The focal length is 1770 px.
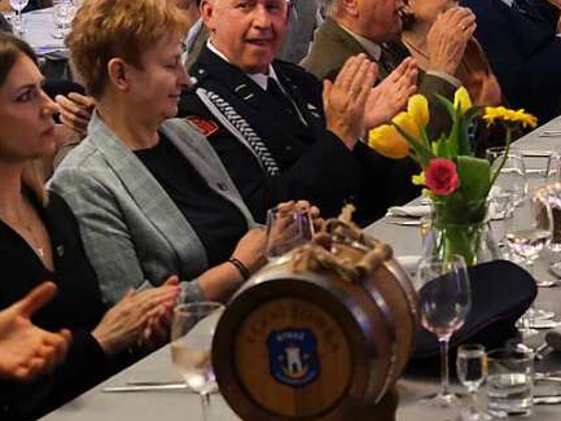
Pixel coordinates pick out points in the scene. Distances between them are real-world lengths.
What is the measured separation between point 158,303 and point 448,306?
942 millimetres

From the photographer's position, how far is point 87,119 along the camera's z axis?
4.73 m

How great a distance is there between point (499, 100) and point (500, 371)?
3.23 m

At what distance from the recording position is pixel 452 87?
16.9 feet

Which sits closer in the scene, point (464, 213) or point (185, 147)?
point (464, 213)

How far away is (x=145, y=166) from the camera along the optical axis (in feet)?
12.8

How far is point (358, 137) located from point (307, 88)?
0.42 m

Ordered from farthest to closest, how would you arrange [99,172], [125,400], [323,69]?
[323,69] > [99,172] > [125,400]

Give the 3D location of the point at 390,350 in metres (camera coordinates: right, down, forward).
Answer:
(0.14, 0.17, 2.19)

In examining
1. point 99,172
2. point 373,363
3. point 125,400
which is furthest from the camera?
point 99,172

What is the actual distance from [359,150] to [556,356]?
6.97 feet

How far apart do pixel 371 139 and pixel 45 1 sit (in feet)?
24.6

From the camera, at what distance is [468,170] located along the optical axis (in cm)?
287

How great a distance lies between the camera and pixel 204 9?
474cm

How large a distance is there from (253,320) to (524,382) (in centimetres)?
47

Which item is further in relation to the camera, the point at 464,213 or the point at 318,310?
the point at 464,213

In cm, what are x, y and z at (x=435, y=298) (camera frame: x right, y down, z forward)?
(21, 12, 242)

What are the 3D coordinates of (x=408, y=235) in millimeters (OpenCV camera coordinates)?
(266, 51, 3666)

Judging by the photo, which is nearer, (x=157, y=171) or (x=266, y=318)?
(x=266, y=318)

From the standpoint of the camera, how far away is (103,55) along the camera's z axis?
381cm

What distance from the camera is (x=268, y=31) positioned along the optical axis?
464 centimetres

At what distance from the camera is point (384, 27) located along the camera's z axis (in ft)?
17.3

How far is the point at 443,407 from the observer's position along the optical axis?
247 centimetres
